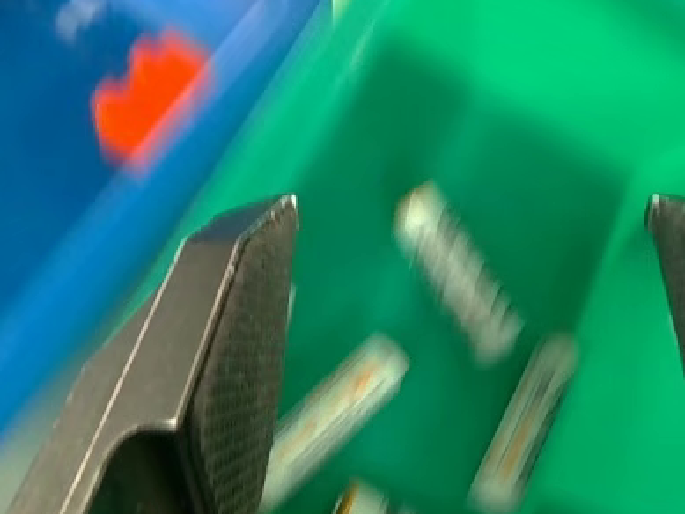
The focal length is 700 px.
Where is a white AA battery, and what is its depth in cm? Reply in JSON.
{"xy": [520, 439], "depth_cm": 20.0}
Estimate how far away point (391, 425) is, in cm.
19.3
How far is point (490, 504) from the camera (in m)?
0.195
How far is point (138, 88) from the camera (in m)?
0.177
